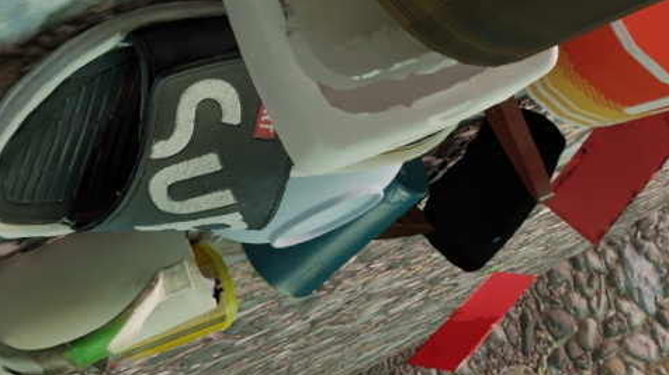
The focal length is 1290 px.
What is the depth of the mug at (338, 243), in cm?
89.7
